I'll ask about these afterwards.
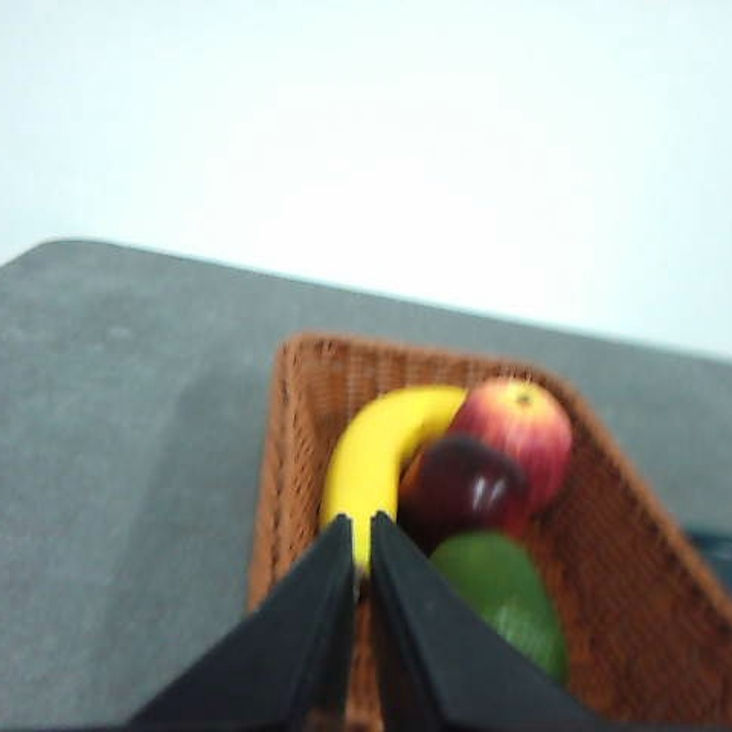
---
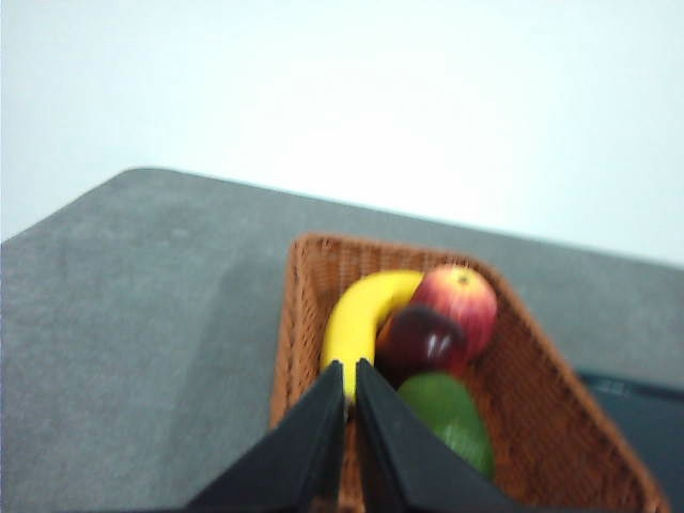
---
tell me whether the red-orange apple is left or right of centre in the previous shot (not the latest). right
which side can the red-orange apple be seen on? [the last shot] right
